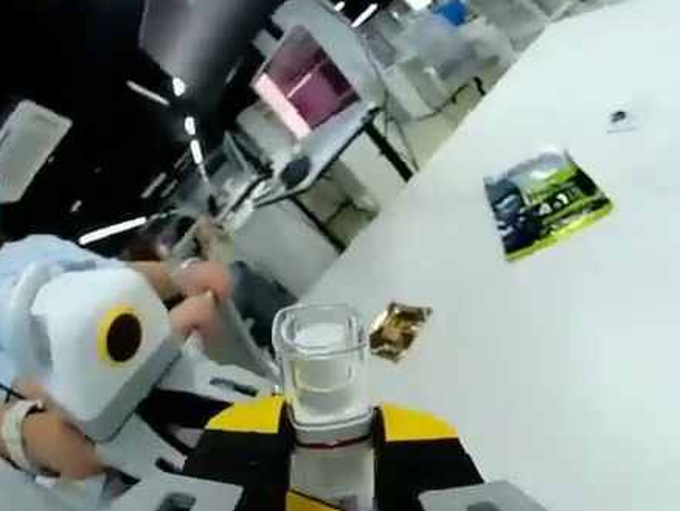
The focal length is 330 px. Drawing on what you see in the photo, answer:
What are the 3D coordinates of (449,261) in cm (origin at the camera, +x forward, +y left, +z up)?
(33.6, -11.6, -0.7)

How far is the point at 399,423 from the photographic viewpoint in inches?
3.39

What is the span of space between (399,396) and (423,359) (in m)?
0.038

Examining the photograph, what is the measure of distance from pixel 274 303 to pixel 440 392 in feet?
5.497

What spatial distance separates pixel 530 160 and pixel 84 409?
454 mm

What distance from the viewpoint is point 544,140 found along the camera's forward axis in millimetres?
351

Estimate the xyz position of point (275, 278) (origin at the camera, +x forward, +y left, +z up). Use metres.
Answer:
(1.913, 0.379, -0.138)

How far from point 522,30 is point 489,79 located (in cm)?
75.9

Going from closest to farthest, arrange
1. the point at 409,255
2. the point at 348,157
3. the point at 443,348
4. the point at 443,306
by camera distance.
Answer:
1. the point at 443,348
2. the point at 443,306
3. the point at 409,255
4. the point at 348,157

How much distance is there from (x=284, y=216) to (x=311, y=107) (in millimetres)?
1122

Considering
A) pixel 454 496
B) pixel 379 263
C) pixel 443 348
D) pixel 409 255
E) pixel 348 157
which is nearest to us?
pixel 454 496

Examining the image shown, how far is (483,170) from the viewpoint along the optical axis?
1.359ft

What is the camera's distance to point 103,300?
4.10 inches

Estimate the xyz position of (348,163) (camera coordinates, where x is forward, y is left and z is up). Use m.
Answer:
(1.934, -0.054, 0.553)

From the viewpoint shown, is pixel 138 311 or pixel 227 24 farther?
pixel 227 24

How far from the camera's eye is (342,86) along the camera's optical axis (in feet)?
2.011

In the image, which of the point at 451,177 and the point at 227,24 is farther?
the point at 227,24

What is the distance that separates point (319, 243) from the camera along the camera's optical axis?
191.8 cm

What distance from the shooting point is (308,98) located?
71.3 cm

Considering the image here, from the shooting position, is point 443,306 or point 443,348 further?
point 443,306

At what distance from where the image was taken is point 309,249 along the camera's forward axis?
1.909 metres

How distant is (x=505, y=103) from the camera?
20.35 inches

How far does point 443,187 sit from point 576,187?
0.733 ft
